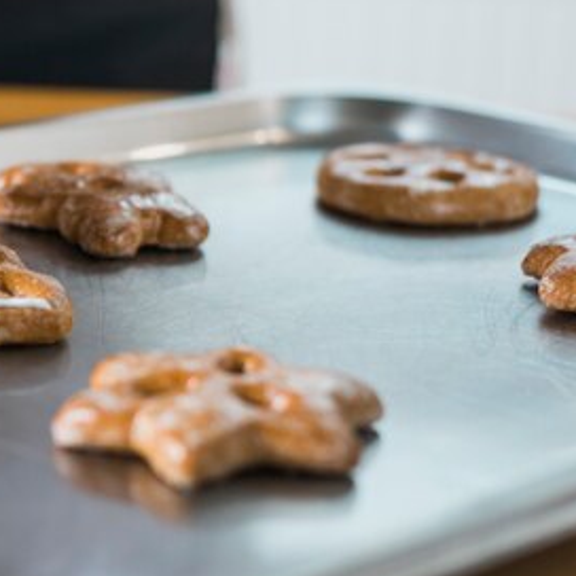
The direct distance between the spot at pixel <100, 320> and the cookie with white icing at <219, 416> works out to 122 millimetres.
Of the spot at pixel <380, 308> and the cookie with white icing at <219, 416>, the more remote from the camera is the spot at pixel <380, 308>.
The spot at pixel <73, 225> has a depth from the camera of 828 millimetres.
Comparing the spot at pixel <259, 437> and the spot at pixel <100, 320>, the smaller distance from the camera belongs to the spot at pixel <259, 437>.
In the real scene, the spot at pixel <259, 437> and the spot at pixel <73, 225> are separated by 197 millimetres, point to point.
